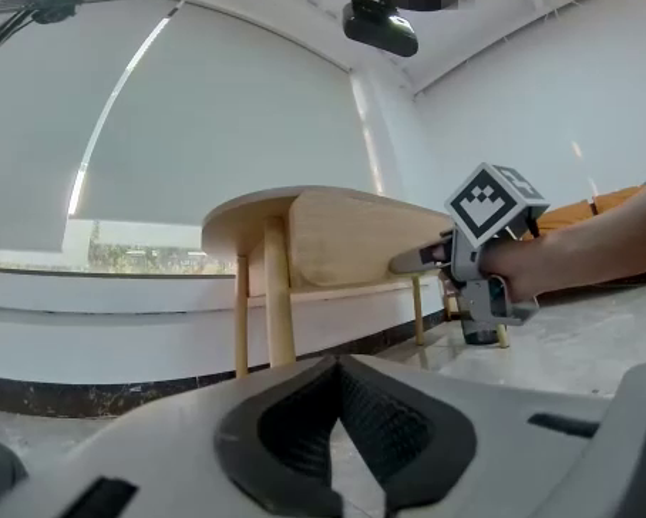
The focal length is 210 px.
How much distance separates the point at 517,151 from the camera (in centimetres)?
166.6

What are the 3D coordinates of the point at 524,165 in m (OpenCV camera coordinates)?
(2.139, -0.983, 1.634)

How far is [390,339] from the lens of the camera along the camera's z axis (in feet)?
3.933

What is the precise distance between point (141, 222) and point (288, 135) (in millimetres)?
925

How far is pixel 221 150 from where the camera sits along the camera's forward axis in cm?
94.1

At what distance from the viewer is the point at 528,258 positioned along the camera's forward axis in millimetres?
162

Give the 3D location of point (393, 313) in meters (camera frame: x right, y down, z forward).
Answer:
(0.429, 0.340, 1.262)

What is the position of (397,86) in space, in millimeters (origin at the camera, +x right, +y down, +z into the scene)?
(852, -2022, 1997)

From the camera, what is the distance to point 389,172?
1.606m

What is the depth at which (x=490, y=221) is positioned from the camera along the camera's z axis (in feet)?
0.542

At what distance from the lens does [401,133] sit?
5.607 ft

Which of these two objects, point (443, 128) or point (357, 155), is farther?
point (443, 128)

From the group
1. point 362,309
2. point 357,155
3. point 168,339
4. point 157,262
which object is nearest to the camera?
point 168,339

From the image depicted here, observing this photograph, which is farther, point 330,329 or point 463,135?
point 463,135

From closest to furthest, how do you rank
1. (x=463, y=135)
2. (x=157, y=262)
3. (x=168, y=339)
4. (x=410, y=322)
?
1. (x=168, y=339)
2. (x=157, y=262)
3. (x=410, y=322)
4. (x=463, y=135)

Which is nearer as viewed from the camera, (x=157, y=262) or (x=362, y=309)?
(x=157, y=262)

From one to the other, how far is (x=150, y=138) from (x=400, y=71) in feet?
10.242

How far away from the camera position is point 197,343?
29.88 inches

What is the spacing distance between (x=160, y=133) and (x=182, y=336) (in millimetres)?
898

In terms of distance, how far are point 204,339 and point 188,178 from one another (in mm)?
685

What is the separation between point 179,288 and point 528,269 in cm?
98.5

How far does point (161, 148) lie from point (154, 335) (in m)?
0.784

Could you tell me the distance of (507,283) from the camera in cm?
18.2
